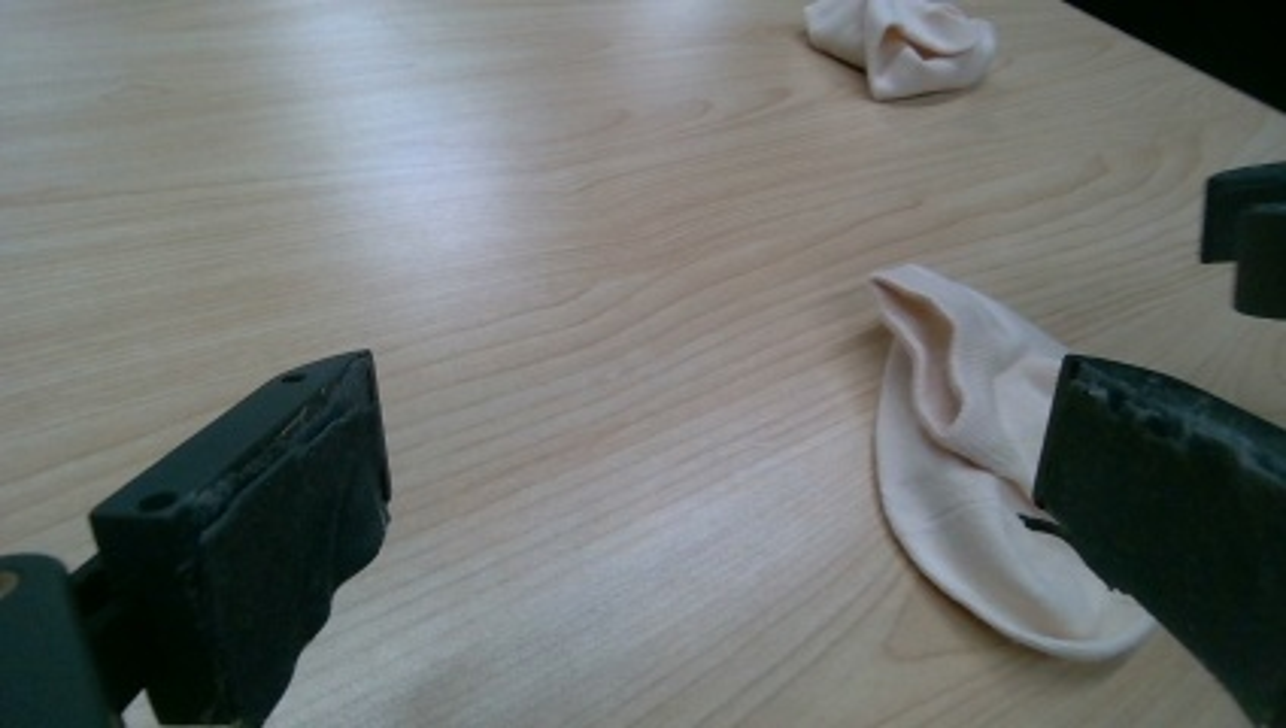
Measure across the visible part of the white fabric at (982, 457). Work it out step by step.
Actual size ≈ 10.8 cm
Edge pixels: (921, 267), (1046, 651)
Size in pixels = √((1046 − 921)² + (651 − 267)²) = 404 px
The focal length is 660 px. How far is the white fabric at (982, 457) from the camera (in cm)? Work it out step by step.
Distance from the camera = focal length × actual size ÷ size in pixels = 660 × 10.8 ÷ 404 = 17.6 cm
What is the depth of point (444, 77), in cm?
27.9
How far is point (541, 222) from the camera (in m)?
0.224
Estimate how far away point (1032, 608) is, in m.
0.150
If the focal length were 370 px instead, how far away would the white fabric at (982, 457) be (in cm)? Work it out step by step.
Distance from the camera = focal length × actual size ÷ size in pixels = 370 × 10.8 ÷ 404 = 9.9 cm
